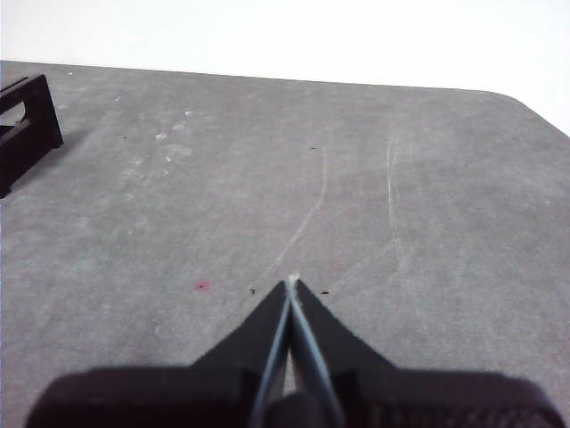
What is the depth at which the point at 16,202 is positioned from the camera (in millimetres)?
359

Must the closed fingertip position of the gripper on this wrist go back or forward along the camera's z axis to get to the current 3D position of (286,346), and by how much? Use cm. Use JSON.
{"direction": "back", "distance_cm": 2.1}

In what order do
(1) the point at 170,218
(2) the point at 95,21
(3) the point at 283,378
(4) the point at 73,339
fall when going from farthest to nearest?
(2) the point at 95,21
(1) the point at 170,218
(4) the point at 73,339
(3) the point at 283,378

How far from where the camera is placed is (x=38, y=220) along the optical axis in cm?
34.0

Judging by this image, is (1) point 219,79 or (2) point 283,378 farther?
(1) point 219,79

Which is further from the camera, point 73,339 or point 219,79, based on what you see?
point 219,79

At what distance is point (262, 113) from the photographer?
58.0 cm

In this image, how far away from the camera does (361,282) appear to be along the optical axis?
30.5 centimetres

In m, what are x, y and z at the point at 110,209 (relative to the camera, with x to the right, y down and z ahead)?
(-0.162, -0.003, 0.361)

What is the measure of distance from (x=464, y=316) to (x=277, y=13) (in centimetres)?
57.0

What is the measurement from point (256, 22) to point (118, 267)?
1.703ft

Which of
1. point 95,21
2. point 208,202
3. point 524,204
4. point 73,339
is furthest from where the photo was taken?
point 95,21

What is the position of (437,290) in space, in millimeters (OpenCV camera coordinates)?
(109, 58, 303)

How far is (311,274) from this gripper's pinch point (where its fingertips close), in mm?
177

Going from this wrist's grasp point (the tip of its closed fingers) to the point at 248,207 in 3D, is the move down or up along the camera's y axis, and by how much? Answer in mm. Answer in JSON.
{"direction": "up", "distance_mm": 31}

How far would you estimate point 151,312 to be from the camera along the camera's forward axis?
0.268m

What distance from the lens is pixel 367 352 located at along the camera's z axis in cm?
8.5

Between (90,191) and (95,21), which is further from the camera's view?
(95,21)

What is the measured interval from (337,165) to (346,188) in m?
0.051

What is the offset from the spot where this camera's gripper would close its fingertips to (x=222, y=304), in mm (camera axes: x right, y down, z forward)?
(-48, 37, 143)

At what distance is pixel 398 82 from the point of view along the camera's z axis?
0.724 metres

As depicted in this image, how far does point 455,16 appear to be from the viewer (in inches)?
25.95

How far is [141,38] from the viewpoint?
0.689 m

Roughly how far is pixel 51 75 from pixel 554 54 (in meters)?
0.842

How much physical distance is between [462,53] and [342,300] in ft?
1.921

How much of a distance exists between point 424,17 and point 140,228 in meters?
0.578

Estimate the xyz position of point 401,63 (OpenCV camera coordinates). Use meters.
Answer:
(0.191, -0.261, 0.706)
